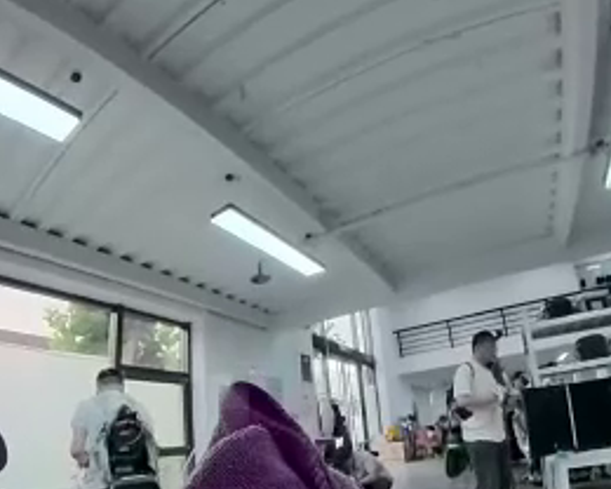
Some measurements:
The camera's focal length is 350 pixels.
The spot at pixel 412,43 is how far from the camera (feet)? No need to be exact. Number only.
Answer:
6
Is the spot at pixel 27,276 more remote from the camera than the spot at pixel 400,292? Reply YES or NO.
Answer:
NO
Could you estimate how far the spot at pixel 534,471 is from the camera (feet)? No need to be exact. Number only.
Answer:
9
